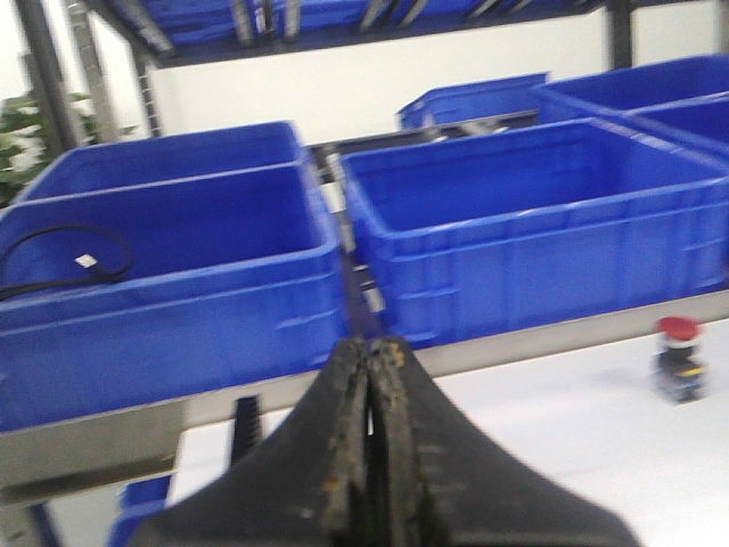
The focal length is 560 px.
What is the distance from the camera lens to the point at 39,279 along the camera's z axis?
74.2 centimetres

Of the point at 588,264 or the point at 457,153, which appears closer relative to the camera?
the point at 588,264

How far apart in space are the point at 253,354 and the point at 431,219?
0.413 m

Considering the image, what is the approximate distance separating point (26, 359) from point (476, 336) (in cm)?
47.1

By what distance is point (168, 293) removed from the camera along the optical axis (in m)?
0.545

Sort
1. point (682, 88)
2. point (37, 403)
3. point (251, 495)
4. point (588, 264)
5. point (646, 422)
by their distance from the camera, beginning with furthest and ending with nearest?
point (682, 88)
point (588, 264)
point (37, 403)
point (646, 422)
point (251, 495)

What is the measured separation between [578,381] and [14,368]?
1.877ft

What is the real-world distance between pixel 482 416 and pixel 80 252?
0.593m

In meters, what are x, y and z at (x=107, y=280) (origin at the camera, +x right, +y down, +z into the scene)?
(-0.248, 0.032, 0.542)

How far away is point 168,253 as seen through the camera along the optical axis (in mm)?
837

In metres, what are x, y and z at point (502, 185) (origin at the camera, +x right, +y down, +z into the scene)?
(0.223, -0.102, 0.908)

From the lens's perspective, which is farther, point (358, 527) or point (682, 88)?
point (682, 88)

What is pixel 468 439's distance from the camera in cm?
7.8

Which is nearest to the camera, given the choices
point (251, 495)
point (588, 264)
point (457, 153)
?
point (251, 495)

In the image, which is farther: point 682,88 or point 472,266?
point 682,88

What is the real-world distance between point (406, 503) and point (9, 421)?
638 mm

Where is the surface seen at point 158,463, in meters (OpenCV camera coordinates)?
(-0.226, 0.235, 0.617)

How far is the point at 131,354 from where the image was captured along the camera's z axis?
57.0 cm

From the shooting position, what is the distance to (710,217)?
0.640m

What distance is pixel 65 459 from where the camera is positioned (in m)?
0.594

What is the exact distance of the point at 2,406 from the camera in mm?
568

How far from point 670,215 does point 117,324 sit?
23.54 inches

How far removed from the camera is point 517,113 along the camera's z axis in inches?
59.85
